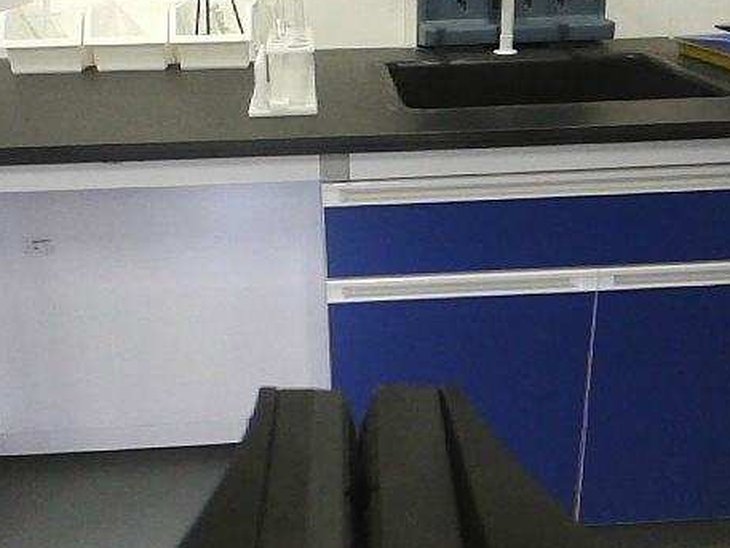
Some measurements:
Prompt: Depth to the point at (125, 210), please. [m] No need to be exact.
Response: 1.40m.

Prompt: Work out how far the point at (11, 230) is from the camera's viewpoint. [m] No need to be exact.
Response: 1.40m.

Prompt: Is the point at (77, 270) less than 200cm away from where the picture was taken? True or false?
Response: True.

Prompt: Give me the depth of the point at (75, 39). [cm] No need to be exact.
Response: 145cm.

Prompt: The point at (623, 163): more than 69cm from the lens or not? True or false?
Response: True.

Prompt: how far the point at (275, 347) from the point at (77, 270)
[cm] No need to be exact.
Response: 39cm.

